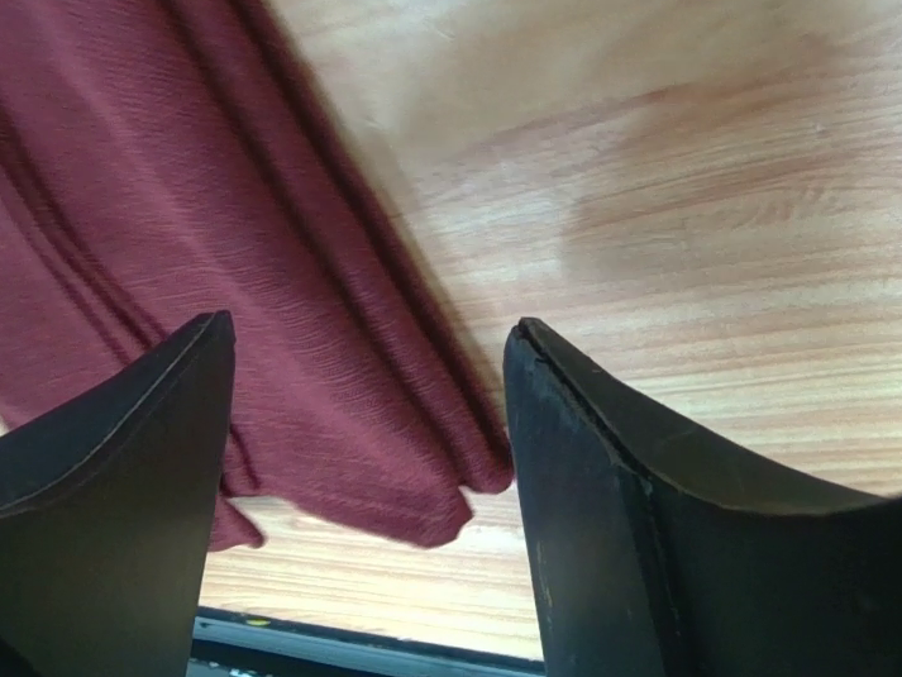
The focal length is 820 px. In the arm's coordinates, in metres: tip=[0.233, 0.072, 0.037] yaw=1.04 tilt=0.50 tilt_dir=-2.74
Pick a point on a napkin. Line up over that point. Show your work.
Napkin: pixel (42, 128)
Going straight down, the gripper lands at: (421, 247)
Offset right in the image ≈ -0.098 m
Offset up in the image ≈ 0.011 m
Image right, in the arm's axes = (cos(yaw), sin(yaw)) = (cos(1.04), sin(1.04)) = (0.506, 0.862)
Image up, in the arm's axes = (-sin(yaw), cos(yaw)) = (-0.862, 0.506)
Move = offset right × image right + offset up × image up = -0.098 × (0.506, 0.862) + 0.011 × (-0.862, 0.506) = (-0.059, -0.079) m
New position = tip + move = (0.233, 0.072) + (-0.059, -0.079) = (0.174, -0.007) m
Length of the move = √((-0.059)² + (-0.079)²) = 0.099 m
Already lined up (within 0.02 m)? 0.099 ≥ 0.02, so no
